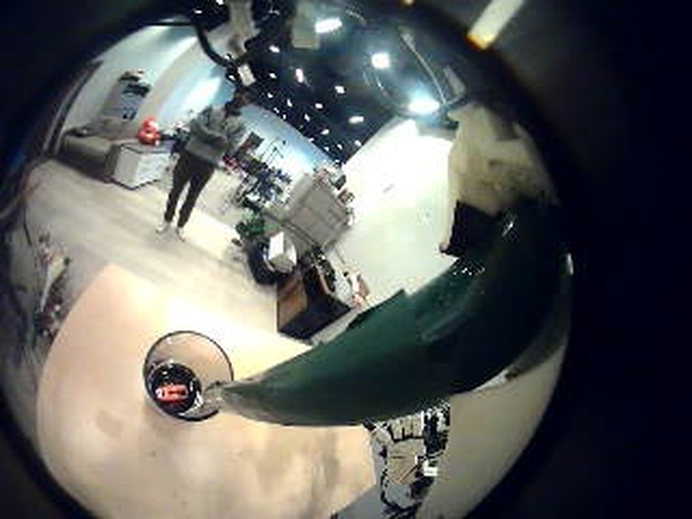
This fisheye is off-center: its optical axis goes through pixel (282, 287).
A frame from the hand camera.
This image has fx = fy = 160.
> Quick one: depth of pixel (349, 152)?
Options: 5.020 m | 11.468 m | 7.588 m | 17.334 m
5.020 m
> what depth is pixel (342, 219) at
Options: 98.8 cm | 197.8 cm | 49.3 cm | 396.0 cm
197.8 cm
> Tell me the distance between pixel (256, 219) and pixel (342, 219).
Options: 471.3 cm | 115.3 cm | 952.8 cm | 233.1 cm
115.3 cm
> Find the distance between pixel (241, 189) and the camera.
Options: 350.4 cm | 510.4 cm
350.4 cm
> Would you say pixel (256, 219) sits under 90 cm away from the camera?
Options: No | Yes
No
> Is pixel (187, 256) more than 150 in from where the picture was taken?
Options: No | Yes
No
